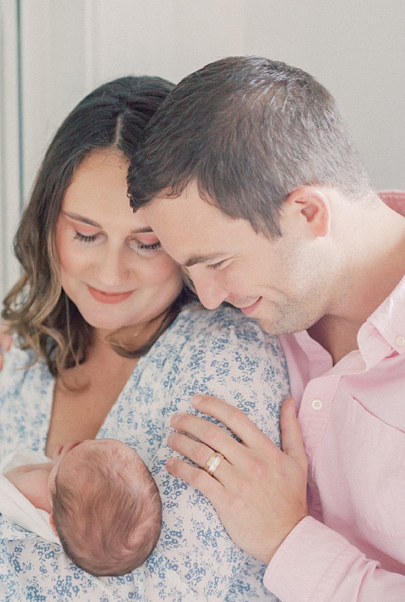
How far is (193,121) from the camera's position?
1086 millimetres

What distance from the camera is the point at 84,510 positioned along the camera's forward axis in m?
1.10

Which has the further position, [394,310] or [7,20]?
[7,20]

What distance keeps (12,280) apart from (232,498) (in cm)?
112

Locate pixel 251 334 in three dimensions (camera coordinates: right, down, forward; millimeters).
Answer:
(68, 47, 1271)

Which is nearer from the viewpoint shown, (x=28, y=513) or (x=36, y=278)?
(x=28, y=513)

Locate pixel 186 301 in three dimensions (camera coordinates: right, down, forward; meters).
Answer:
(-0.03, 0.00, 1.42)

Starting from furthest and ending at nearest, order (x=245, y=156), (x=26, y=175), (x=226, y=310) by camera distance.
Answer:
(x=26, y=175) > (x=226, y=310) > (x=245, y=156)

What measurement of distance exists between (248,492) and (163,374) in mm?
250

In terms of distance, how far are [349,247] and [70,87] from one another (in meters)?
0.94

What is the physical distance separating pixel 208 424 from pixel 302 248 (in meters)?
0.25

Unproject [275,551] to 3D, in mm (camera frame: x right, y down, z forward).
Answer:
(87, 301, 1105)

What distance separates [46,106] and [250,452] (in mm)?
1151

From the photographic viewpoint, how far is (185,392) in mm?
1241

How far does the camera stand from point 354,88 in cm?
149

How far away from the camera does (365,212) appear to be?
44.9 inches

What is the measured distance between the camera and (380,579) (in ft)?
3.53

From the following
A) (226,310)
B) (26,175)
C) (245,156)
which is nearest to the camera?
(245,156)

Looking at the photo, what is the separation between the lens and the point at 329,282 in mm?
1136

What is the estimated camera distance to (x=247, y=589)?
1247 millimetres

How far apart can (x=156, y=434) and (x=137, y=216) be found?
12.2 inches

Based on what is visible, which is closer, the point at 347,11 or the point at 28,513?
the point at 28,513

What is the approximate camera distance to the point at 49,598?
1.12 metres
